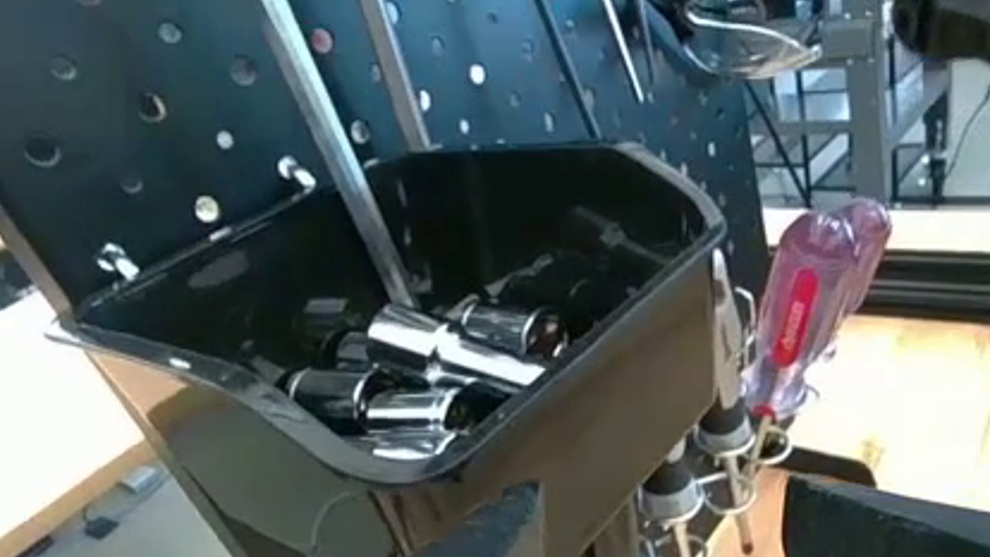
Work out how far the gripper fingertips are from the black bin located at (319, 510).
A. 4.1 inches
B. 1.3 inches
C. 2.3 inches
C. 2.3 inches
